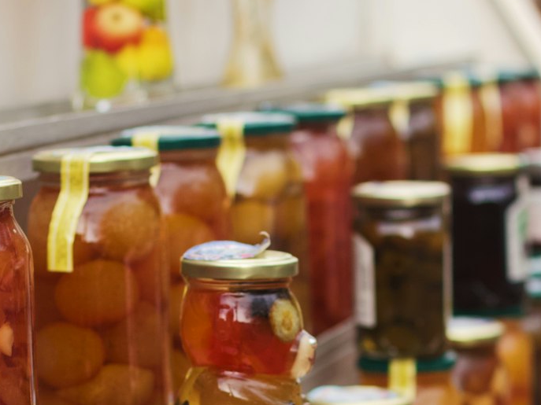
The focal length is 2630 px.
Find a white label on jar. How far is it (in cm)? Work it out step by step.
Pixel: (364, 283)
Edges: (360, 236), (367, 329)
Apparent size = sqrt((367 - 360)^2 + (329 - 236)^2) = 93 px
True size ≈ 6.8 cm
Depth = focal length * true size / apparent size = 2630 * 6.8 / 93 = 192.3 cm
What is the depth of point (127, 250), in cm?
149.1
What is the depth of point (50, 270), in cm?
148.5
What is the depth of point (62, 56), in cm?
204.5
